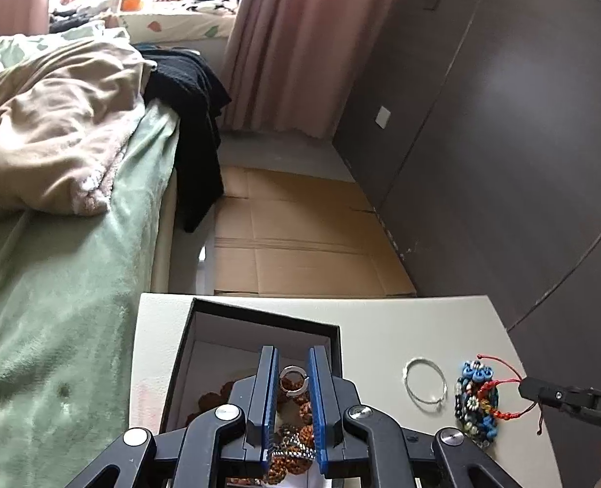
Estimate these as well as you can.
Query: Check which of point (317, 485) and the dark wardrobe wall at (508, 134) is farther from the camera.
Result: the dark wardrobe wall at (508, 134)
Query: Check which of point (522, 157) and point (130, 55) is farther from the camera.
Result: point (522, 157)
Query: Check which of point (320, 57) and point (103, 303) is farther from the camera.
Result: point (320, 57)
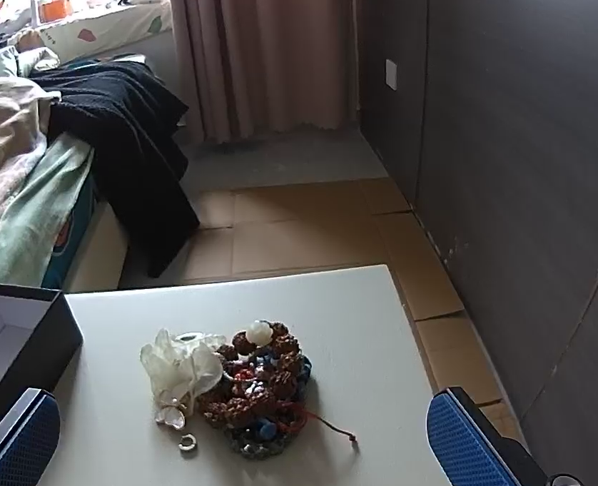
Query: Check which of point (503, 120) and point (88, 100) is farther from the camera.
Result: point (88, 100)
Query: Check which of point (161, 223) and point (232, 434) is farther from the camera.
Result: point (161, 223)
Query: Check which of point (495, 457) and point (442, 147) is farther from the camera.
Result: point (442, 147)
